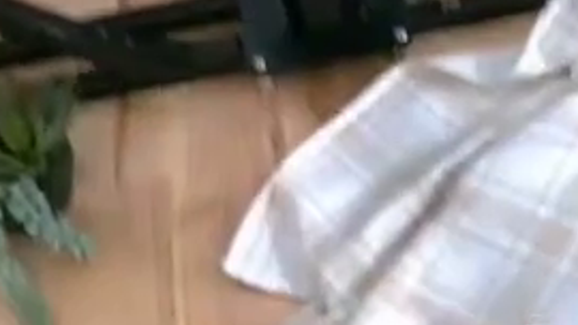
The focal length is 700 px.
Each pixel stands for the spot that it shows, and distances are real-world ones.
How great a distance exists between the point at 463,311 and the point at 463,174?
90mm

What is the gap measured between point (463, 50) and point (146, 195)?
0.26 metres

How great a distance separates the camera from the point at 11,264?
18.84 inches

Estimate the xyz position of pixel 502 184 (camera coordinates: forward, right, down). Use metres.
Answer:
(0.430, 0.133, 0.014)

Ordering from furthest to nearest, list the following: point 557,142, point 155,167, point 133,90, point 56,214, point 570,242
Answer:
point 133,90 > point 155,167 > point 56,214 > point 557,142 > point 570,242

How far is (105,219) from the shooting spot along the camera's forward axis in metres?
0.51

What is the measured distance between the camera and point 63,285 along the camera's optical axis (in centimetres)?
48.6

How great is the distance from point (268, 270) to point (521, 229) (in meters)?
0.16

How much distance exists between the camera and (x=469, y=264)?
1.366 ft

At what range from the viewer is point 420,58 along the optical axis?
0.53 m

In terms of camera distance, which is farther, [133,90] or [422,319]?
[133,90]

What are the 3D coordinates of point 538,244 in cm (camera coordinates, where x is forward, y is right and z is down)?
(40.9, 15.0, 5.0)

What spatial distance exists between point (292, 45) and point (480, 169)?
0.17 m

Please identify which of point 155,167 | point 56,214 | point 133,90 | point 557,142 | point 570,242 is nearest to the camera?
point 570,242

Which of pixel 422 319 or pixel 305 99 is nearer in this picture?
pixel 422 319

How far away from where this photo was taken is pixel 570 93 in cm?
45.3

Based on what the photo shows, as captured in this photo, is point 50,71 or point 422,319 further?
point 50,71

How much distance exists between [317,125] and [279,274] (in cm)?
12.3

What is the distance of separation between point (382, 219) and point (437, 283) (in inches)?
2.21

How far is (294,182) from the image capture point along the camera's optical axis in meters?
0.48

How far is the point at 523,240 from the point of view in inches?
16.28

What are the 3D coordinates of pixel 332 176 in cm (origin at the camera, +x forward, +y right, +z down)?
(48.2, 3.1, 1.0)

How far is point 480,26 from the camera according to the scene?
535 mm
